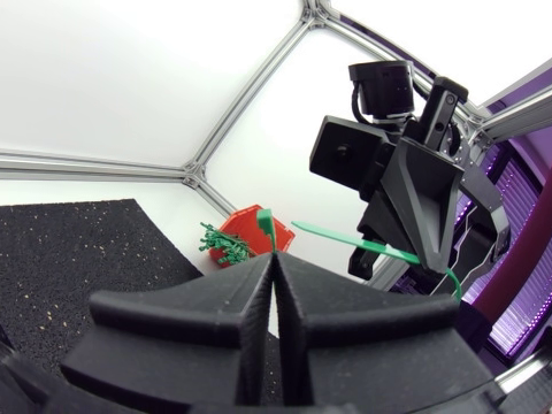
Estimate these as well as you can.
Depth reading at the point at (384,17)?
Its depth is about 583 mm.
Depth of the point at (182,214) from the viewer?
It's about 669 mm away.
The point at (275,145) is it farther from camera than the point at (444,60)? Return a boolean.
true
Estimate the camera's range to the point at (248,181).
868 mm from the camera.
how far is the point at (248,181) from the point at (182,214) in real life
I'd say 277 mm.
